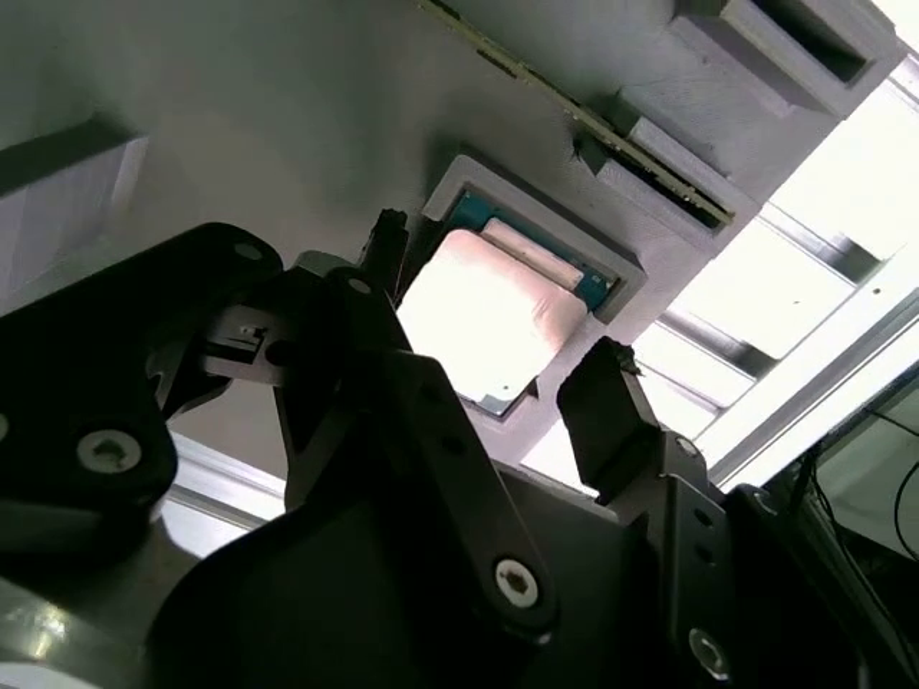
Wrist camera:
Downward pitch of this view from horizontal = 57°
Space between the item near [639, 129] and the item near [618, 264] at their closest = 1.3 cm
